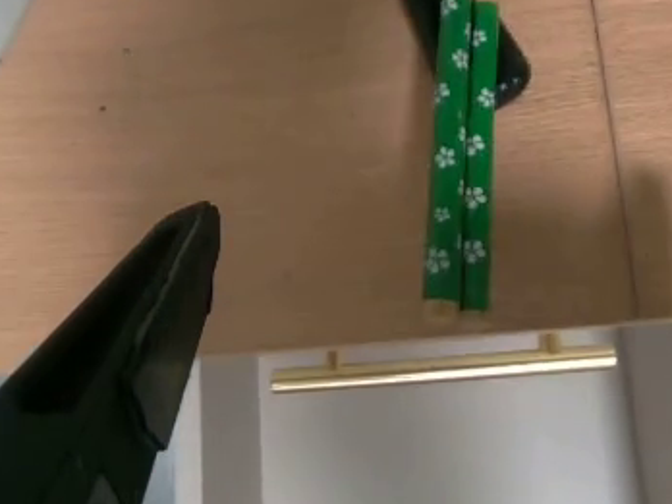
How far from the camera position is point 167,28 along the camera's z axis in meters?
0.19

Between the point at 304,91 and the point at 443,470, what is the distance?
437 mm

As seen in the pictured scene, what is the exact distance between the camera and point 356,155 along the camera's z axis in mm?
174

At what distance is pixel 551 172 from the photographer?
161mm

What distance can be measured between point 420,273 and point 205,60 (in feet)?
0.29

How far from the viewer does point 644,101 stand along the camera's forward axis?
16.3cm

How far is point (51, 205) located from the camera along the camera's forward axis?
0.18 m

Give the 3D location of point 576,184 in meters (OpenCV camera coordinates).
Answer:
(0.063, -0.018, 0.160)

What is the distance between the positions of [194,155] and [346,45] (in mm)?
54

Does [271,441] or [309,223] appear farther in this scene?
[271,441]

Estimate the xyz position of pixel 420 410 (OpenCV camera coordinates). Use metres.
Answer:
(0.073, 0.137, 0.545)

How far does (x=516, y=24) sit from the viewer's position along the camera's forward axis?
173 mm

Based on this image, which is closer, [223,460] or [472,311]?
[472,311]

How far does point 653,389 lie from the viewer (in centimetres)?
46.2

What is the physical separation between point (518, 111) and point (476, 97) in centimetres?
1.6

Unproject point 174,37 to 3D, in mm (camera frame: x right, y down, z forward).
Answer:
(-47, -64, 193)

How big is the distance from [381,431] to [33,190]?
1.374 ft

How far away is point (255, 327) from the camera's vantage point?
0.17 metres

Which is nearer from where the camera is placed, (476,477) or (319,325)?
(319,325)

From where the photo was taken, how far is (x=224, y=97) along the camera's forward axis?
18.5cm

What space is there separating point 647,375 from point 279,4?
1.388ft
